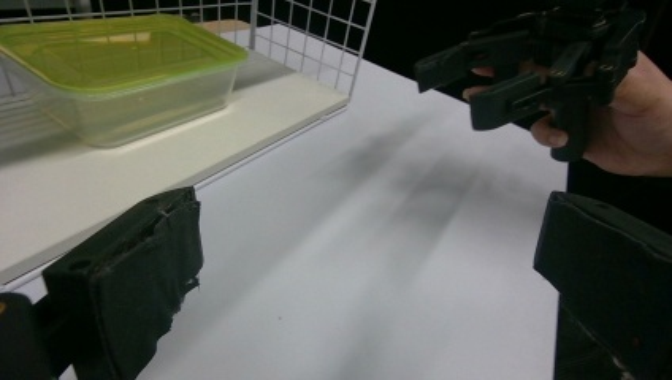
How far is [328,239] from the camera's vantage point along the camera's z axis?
0.793 ft

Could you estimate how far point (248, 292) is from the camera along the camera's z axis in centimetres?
19.7

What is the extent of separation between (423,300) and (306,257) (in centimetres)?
8.0

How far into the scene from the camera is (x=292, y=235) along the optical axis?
0.238 metres

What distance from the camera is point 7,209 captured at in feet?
0.611

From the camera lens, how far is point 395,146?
0.368 meters

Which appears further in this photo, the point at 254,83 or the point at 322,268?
the point at 254,83

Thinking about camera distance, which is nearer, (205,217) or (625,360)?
(625,360)

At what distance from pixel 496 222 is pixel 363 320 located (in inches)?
6.69

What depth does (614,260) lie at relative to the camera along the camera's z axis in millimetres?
70

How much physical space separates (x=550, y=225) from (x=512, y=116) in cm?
13.7

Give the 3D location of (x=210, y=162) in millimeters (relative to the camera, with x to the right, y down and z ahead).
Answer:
(-94, -21, 257)

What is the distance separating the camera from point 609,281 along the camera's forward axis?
0.233 ft

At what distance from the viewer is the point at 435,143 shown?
1.293 ft

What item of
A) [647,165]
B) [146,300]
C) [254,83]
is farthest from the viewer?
[254,83]

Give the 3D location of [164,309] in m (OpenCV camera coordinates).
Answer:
(-0.036, 0.025, 0.071)

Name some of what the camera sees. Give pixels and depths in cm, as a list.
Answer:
- green lid (111, 43): 29.3 cm

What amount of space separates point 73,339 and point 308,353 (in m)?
0.138
